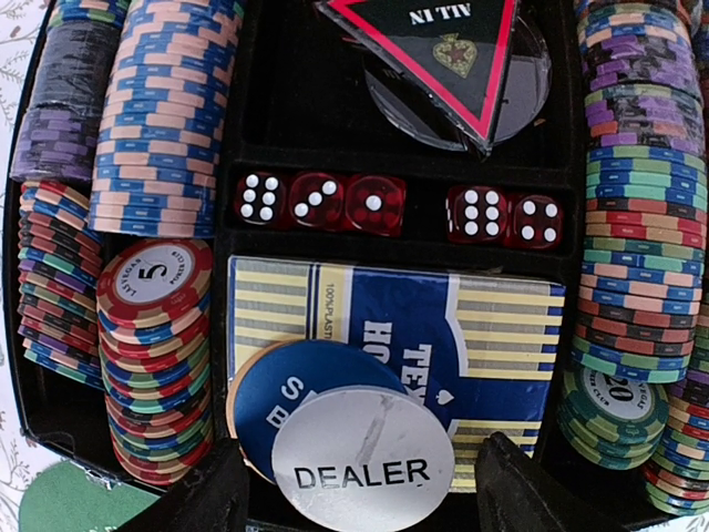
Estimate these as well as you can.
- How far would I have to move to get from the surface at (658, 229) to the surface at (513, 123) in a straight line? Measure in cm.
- 5.2 centimetres
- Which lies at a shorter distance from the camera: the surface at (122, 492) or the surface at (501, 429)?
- the surface at (501, 429)
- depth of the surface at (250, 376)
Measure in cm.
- 9.3 centimetres
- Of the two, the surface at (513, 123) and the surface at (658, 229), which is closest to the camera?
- the surface at (658, 229)
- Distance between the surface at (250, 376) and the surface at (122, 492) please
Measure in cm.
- 12.8 centimetres
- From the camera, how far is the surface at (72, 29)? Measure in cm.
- 8.3 centimetres
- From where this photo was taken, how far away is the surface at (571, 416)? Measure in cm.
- 8.8 centimetres
